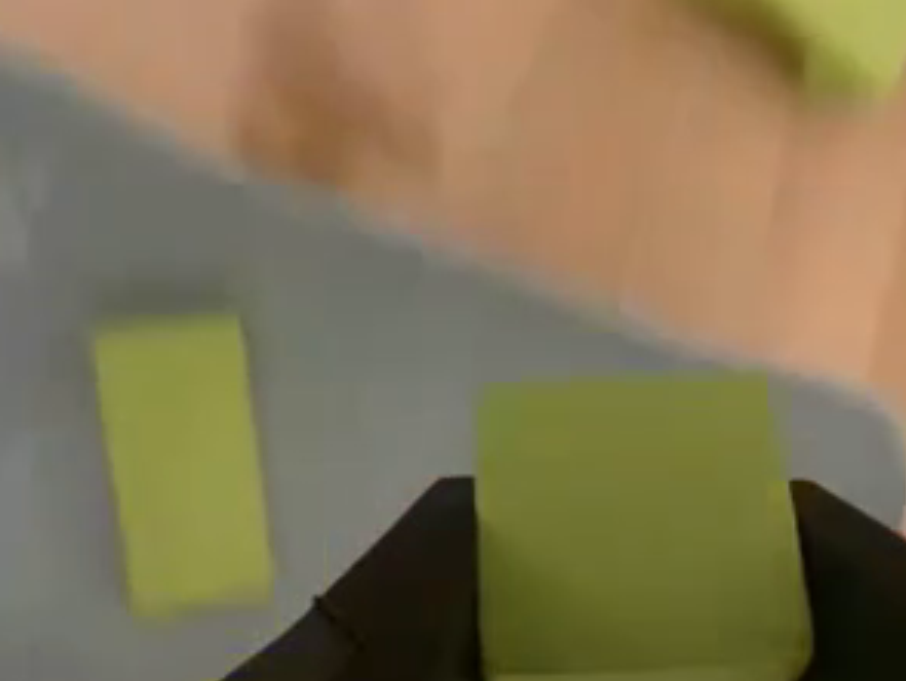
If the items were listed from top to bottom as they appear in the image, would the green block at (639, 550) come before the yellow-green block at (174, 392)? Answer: No
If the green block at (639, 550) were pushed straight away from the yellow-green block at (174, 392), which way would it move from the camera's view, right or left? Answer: Right
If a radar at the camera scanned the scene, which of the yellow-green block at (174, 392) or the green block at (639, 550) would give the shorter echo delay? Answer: The green block
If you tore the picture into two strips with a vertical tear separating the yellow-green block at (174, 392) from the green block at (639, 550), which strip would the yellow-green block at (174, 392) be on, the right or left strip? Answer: Left
